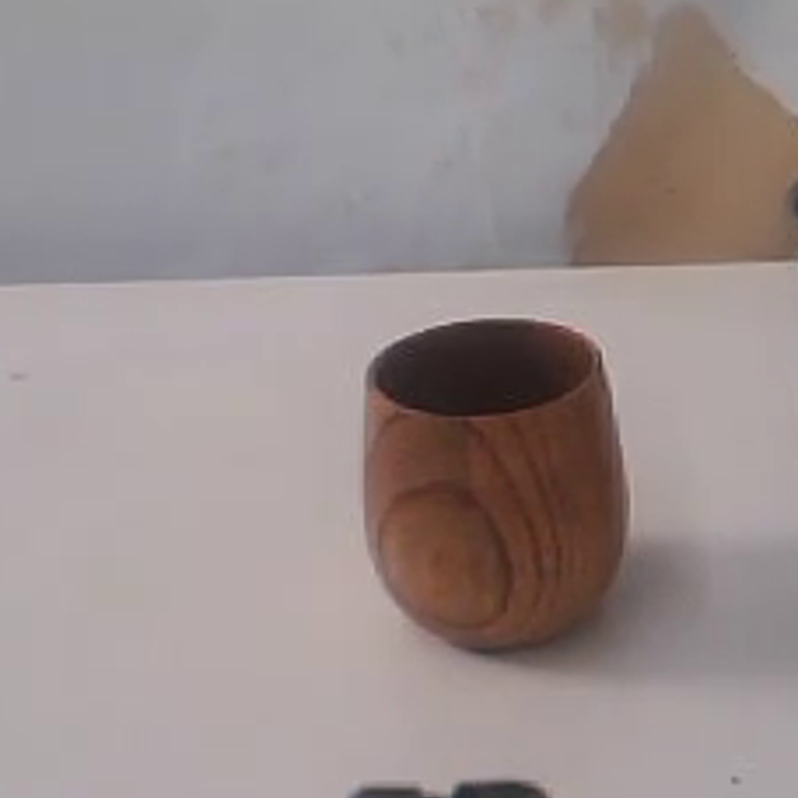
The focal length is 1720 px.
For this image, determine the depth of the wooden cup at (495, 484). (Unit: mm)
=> About 443 mm.
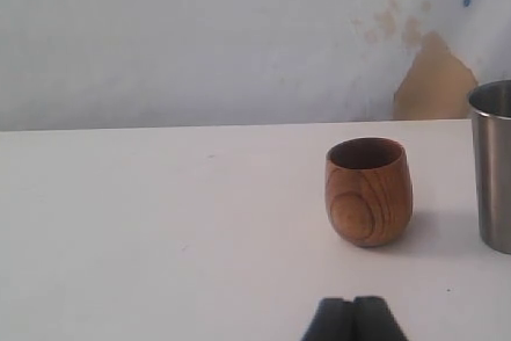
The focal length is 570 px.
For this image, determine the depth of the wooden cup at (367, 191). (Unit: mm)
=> About 429 mm.
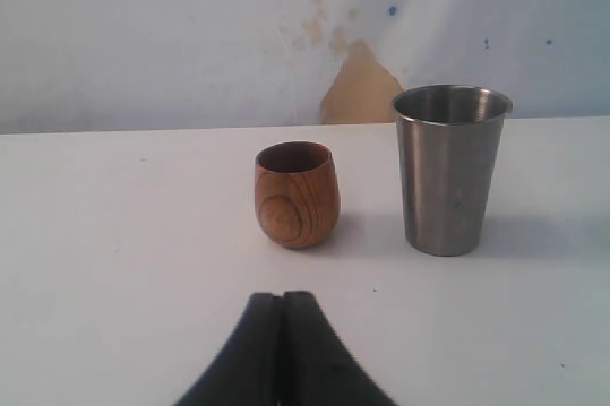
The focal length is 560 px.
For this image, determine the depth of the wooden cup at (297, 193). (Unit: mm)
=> About 443 mm.
